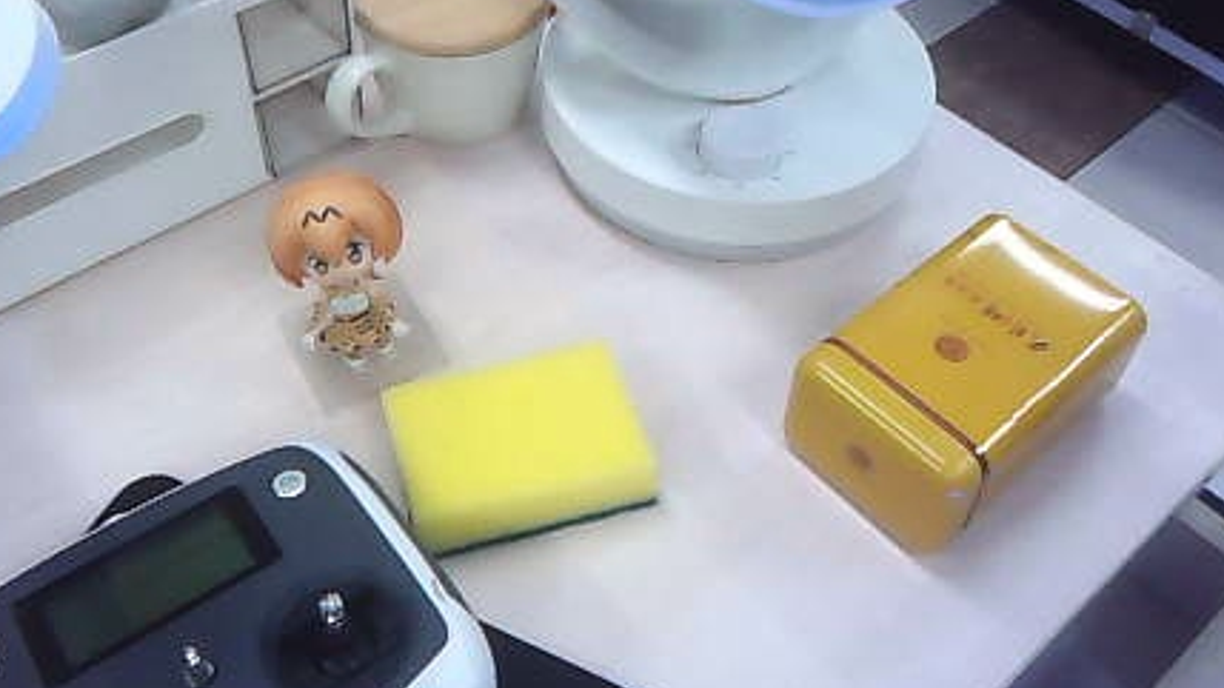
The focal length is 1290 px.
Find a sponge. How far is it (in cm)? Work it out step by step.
Position in the image: (520, 446)
Opposite edges: (400, 475), (638, 416)
Span in the image = sqrt((638 - 400)**2 + (475 - 416)**2) = 245 px
Real span ~ 10.1 cm
Depth = focal length * real span / span in the image = 1290 * 10.1 / 245 = 53.2 cm
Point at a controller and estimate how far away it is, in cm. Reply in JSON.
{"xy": [186, 658], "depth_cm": 43.8}
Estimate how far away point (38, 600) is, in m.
0.461
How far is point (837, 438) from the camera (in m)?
0.534
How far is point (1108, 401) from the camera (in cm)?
59.0
